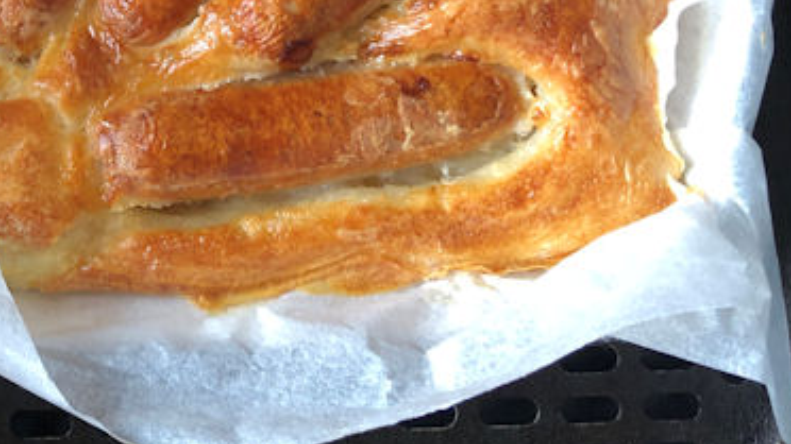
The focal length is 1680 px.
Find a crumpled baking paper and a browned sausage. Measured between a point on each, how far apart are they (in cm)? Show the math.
Crumpled baking paper: pixel (128, 368), depth ≈ 38.7 cm
Browned sausage: pixel (300, 130), depth ≈ 38.4 cm
Gap across the image ≈ 6.8 cm
Depth gap = 38.7 - 38.4 = 0.3 cm
Straight-line distance = √(gap across the image² + depth gap²) = √(6.8² + 0.3²) = 6.8 cm
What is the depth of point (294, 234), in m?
0.39
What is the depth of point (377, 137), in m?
0.39
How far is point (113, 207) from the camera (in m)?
0.39
